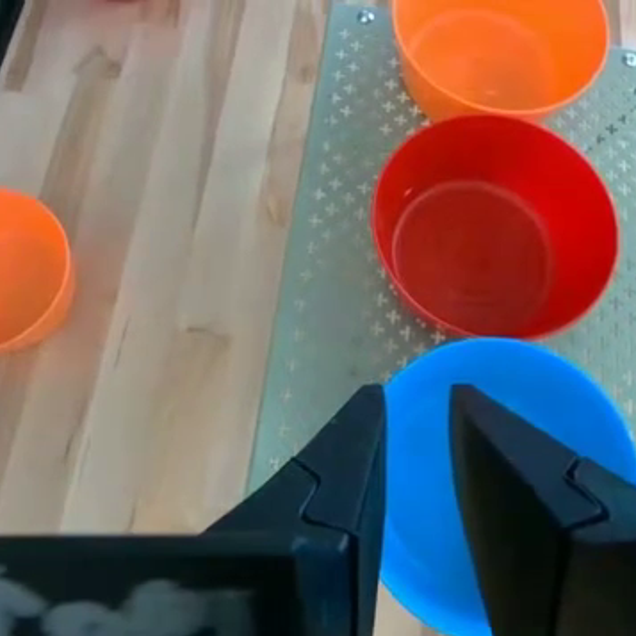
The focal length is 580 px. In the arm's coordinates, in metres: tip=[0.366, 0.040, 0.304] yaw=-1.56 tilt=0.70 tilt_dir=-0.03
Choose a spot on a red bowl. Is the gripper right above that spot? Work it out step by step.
Red bowl: pixel (494, 228)
Spot straight below the gripper: (372, 494)
Gap right in the picture ≈ 0.060 m
Gap up in the picture ≈ 0.131 m
Picture right, in the arm's axes = (cos(yaw), sin(yaw)) = (cos(-1.56), sin(-1.56)) = (0.011, -1.000)
Picture up, in the arm's axes = (-sin(yaw), cos(yaw)) = (1.000, 0.011)
Move = gap right · picture right + gap up · picture up = 0.060 · (0.011, -1.000) + 0.131 · (1.000, 0.011) = (0.132, -0.059) m
Target = tip + move = (0.366, 0.040) + (0.132, -0.059) = (0.498, -0.019) m
Length of the move = √(0.132² + (-0.059)²) = 0.145 m
Lined up (within 0.02 m)? 0.145 ≥ 0.02, so no
